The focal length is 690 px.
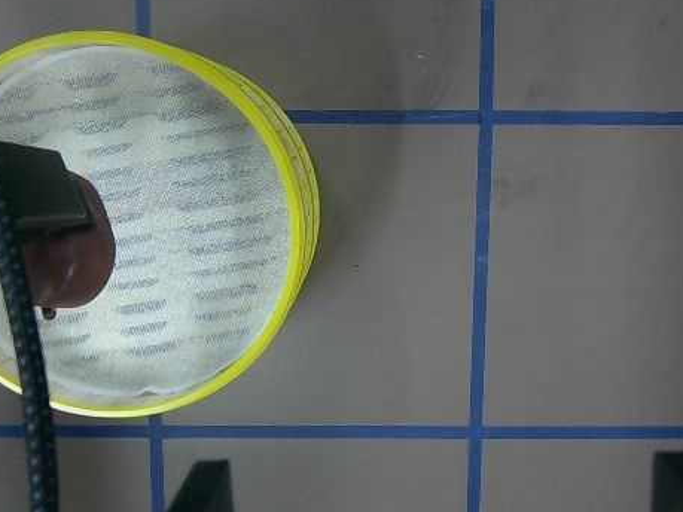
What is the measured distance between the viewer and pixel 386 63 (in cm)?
47.8

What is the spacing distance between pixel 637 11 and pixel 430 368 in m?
0.298

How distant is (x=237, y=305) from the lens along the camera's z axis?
429 millimetres

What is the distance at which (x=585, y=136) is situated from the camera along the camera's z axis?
47.9 cm

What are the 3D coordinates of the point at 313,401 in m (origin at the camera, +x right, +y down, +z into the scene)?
(-0.021, 0.109, 0.531)

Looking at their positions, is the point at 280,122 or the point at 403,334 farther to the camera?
the point at 403,334

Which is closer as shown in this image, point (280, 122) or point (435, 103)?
point (280, 122)

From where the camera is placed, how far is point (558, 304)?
505 millimetres

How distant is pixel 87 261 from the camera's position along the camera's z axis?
309 millimetres

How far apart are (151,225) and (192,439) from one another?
0.198 m

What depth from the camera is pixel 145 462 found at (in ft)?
1.800

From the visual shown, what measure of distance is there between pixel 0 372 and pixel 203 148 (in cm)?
17.1

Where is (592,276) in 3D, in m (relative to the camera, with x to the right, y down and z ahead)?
(0.186, 0.015, 0.499)

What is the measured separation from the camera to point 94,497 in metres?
0.557

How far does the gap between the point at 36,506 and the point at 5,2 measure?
0.374 meters

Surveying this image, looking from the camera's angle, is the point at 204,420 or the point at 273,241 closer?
the point at 273,241

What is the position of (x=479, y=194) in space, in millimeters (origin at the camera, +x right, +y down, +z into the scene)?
(100, -45, 492)

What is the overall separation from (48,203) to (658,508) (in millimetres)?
220

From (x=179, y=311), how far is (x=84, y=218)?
0.511ft

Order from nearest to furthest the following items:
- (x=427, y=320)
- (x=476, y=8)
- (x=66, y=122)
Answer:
(x=66, y=122) → (x=476, y=8) → (x=427, y=320)

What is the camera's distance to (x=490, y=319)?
51.0 centimetres

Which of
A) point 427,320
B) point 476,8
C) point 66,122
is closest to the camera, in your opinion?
point 66,122

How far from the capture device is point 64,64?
0.406 meters
